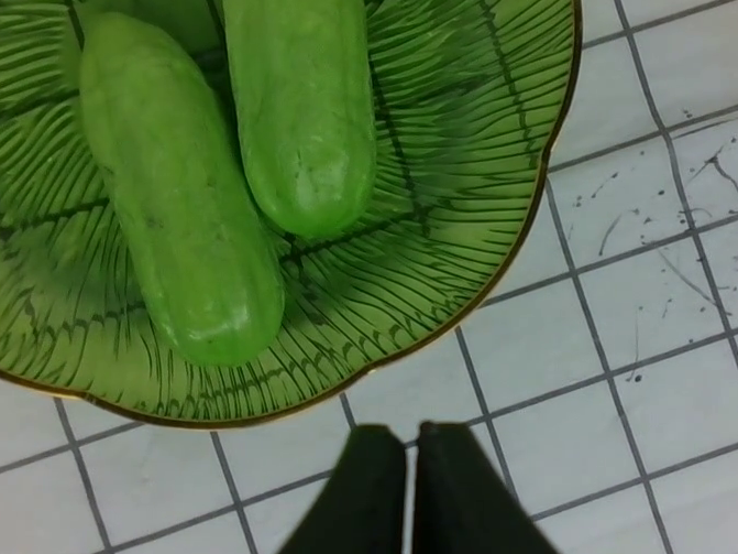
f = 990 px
In camera coordinates, the spot at pixel (438,401) has a depth of 0.36m.
In camera coordinates, the spot at pixel (675,15) has a depth of 0.36m.
In camera coordinates, the spot at pixel (640,400) has a depth of 0.36m.
In camera coordinates, the spot at pixel (367,310) has a depth of 0.35m.
In camera coordinates, the spot at pixel (660,154) has a depth of 0.36m.
In camera coordinates, the spot at pixel (497,232) has a depth of 0.33m.
The z-distance from the camera to the spot at pixel (491,186) is 0.34m.
The segment joining the spot at pixel (640,400) and the spot at pixel (491,186) has a length of 0.10m.
